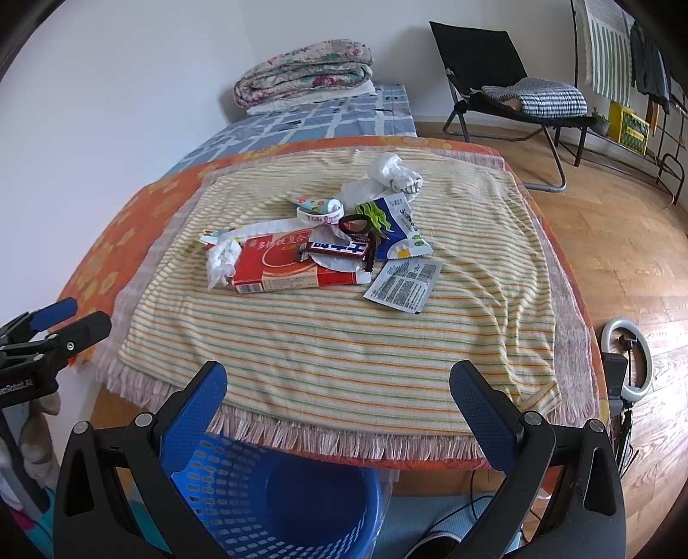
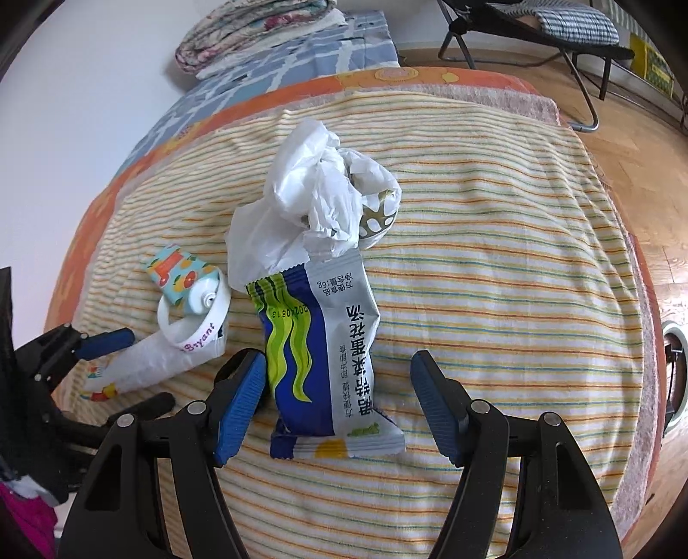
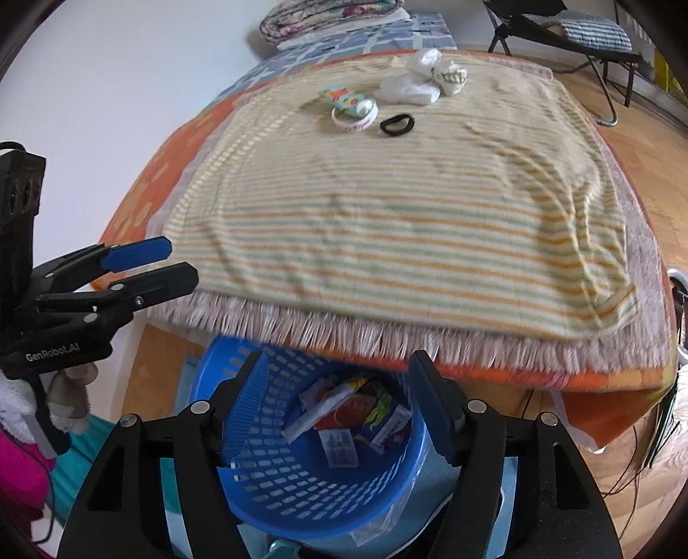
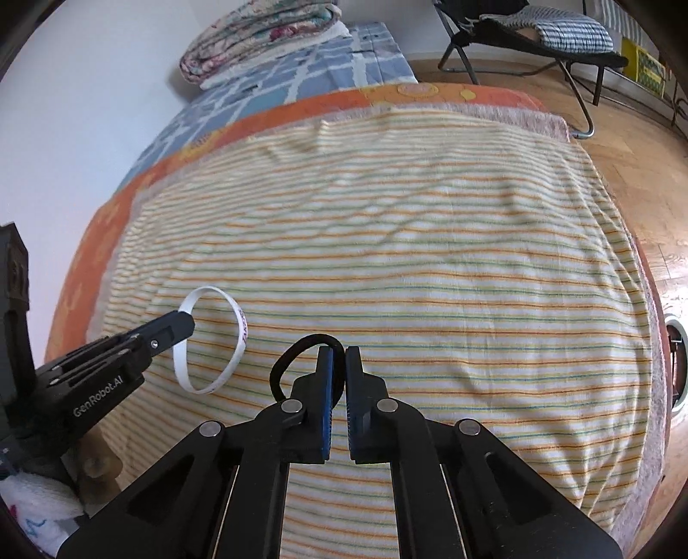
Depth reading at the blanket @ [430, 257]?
~160 millimeters

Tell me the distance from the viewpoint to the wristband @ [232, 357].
~163 millimeters

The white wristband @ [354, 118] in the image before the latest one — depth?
~260 millimeters

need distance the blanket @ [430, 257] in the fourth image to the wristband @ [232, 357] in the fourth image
~145 millimeters

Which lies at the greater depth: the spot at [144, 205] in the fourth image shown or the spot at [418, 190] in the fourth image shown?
The spot at [144, 205] in the fourth image shown

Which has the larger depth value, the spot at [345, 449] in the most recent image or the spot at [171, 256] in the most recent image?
The spot at [171, 256] in the most recent image

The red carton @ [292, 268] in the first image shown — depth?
~272 millimeters

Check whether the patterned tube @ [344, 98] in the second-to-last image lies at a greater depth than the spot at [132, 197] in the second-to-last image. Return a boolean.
False

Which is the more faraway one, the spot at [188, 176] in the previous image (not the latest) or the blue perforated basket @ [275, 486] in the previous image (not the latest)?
The spot at [188, 176] in the previous image (not the latest)

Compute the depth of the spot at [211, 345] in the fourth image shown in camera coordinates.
~175 millimeters

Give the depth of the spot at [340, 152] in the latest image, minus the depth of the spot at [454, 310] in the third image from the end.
106 millimeters

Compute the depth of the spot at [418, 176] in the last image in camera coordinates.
~192 millimeters

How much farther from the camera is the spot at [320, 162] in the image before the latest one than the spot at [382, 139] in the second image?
63 millimeters

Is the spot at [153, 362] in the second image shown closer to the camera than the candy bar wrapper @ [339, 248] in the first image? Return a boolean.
True

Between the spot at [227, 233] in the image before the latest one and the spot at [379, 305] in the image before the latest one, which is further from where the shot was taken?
The spot at [227, 233] in the image before the latest one

